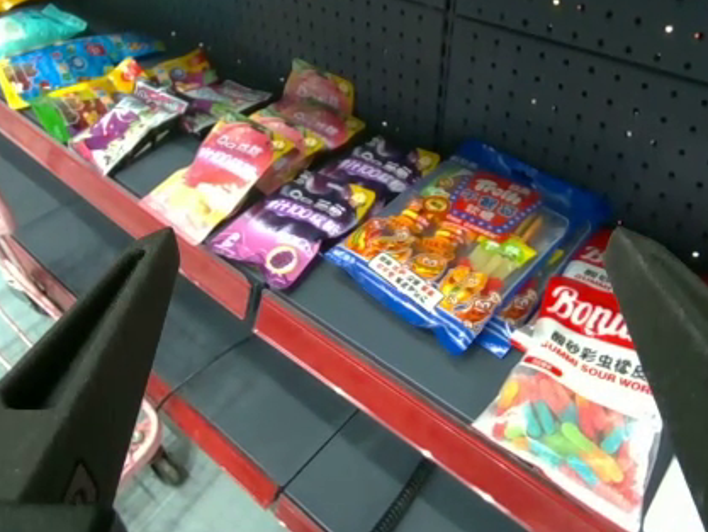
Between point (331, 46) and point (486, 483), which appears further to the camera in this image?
point (331, 46)

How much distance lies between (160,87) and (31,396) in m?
0.759

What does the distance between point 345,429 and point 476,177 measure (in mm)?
476

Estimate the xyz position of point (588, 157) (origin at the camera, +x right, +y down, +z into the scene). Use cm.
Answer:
(23.7, -10.9, 57.0)

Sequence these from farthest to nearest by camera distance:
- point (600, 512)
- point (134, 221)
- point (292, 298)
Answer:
point (134, 221) > point (292, 298) > point (600, 512)

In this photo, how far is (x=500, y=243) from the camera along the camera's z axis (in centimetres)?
52.3

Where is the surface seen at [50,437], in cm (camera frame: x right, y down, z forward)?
(-4.0, 2.2, 7.3)

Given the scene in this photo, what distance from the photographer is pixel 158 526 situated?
0.901 meters

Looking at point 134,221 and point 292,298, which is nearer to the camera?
point 292,298

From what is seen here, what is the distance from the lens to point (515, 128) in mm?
609

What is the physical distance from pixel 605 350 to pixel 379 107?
42.4 centimetres

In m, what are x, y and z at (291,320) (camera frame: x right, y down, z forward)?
(-0.057, 0.051, 0.522)

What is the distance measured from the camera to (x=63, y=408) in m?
0.077

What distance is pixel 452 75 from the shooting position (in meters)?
0.623

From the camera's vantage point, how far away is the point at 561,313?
46.1 centimetres

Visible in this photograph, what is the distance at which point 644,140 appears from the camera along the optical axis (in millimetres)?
523

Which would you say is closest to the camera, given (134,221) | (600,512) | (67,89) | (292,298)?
(600,512)

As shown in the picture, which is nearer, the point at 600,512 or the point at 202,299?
the point at 600,512

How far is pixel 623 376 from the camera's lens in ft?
1.386

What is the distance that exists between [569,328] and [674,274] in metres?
0.366

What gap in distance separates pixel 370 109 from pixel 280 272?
0.990 ft

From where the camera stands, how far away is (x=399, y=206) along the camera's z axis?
56.7cm

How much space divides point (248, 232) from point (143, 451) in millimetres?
481
